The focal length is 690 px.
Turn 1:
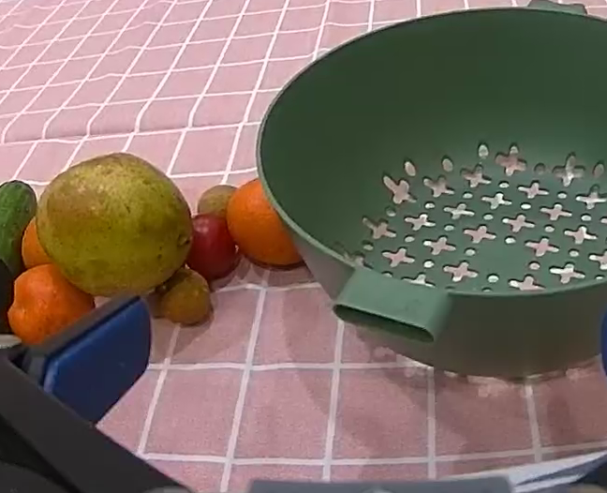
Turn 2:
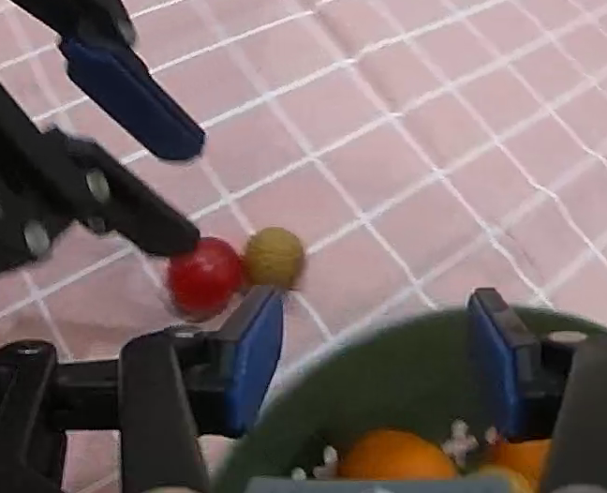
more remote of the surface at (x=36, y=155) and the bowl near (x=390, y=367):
the bowl near (x=390, y=367)
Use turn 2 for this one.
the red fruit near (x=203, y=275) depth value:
27cm
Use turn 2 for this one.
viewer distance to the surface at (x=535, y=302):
31cm
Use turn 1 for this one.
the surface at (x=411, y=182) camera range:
36cm
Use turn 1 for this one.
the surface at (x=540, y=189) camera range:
35cm
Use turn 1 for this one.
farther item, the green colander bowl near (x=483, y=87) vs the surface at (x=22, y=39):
the surface at (x=22, y=39)
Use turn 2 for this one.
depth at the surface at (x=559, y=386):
10cm
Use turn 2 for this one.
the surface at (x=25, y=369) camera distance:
9cm
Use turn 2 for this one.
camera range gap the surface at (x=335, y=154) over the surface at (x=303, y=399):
13cm
